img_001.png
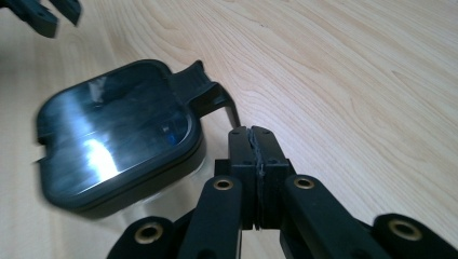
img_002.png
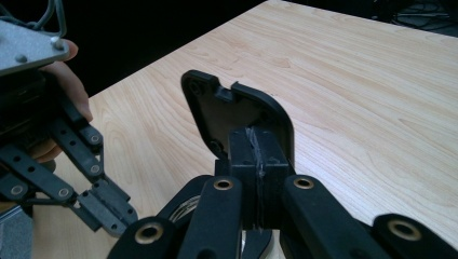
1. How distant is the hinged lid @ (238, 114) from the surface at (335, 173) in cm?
approx. 16.7 cm
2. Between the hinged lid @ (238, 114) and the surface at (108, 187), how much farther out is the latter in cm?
approx. 2.8 cm
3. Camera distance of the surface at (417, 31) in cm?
approx. 36.3 cm
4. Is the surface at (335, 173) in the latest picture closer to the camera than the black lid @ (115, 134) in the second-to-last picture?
no
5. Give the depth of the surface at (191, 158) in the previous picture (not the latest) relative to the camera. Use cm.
approx. 11.1 cm
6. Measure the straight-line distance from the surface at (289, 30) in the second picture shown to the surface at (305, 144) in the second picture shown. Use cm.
approx. 28.1 cm
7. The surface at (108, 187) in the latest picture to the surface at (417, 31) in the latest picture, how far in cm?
approx. 46.8 cm
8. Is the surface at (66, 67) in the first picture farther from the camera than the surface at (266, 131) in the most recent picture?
yes
